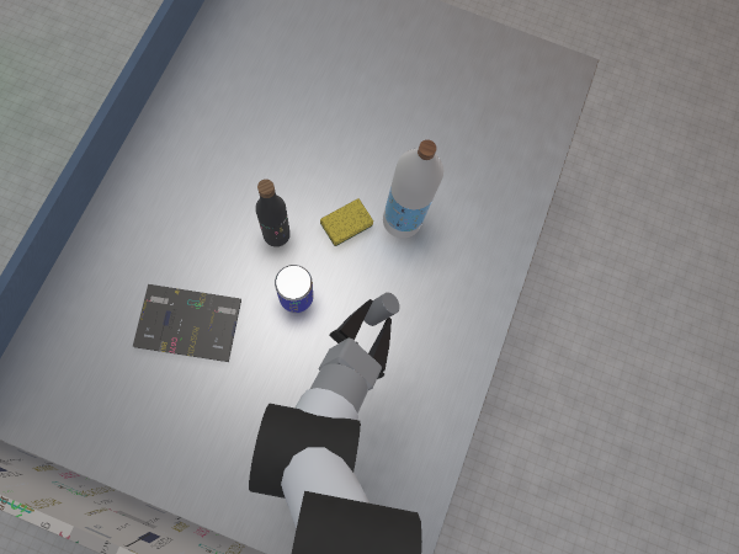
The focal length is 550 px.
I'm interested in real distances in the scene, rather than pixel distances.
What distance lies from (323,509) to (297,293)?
61.4 cm

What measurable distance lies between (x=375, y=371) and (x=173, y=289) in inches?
23.86

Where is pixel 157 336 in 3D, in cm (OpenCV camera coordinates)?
(-44.0, 12.3, 110.6)

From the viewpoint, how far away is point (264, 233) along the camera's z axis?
1.137m

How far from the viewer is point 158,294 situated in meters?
1.132

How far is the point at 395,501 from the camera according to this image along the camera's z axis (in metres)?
1.060

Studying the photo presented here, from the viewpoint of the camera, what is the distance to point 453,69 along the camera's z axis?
1.363 metres

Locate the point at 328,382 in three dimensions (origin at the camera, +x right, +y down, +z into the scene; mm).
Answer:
(-51, 129, 661)

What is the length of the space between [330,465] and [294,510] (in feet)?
0.182

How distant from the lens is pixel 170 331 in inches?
43.75

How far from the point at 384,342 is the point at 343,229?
0.464 meters

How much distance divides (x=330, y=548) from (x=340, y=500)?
5.4 centimetres

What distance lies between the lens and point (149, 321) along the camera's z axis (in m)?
1.114

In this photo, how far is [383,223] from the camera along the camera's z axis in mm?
1226

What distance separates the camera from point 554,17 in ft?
7.540

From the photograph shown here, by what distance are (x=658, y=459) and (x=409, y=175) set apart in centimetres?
144.2

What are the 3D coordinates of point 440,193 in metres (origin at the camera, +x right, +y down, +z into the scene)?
(0.160, -0.189, 1.263)

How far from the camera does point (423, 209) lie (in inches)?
42.92
